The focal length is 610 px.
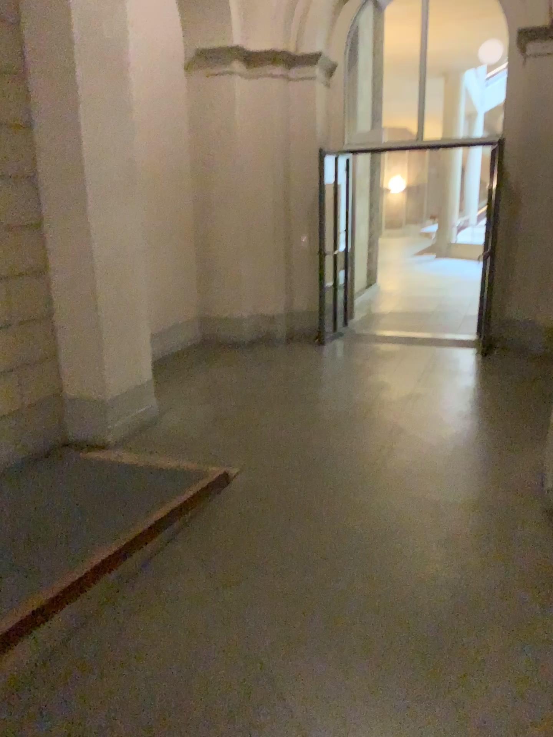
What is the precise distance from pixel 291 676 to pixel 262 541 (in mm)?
880

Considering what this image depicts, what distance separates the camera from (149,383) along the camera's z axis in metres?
4.58

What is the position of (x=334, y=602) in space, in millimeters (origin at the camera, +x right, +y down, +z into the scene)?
(228, 952, 2479)

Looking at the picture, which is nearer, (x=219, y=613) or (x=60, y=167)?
(x=219, y=613)

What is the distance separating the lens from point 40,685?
206cm

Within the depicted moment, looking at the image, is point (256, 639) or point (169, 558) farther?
point (169, 558)

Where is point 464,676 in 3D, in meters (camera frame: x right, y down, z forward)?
(0.63, 1.05, 2.08)

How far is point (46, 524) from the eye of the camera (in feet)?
9.62

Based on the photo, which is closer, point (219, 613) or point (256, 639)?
point (256, 639)

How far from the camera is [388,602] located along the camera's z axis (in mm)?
2475

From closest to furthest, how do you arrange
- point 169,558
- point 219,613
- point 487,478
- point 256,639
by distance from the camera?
point 256,639 → point 219,613 → point 169,558 → point 487,478

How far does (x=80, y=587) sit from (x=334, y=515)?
1.33 m

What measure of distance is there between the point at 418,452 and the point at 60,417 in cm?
236

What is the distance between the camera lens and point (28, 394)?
381 centimetres

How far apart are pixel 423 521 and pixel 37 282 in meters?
2.65

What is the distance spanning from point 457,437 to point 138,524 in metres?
2.32

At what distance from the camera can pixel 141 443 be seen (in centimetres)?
415

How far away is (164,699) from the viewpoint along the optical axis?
2000mm

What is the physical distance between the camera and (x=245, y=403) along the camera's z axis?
195 inches

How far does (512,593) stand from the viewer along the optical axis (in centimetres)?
252

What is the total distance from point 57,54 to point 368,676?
3599 millimetres

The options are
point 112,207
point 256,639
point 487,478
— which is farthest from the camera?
point 112,207

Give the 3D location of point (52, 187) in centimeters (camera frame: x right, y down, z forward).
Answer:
(-137, -109, 373)
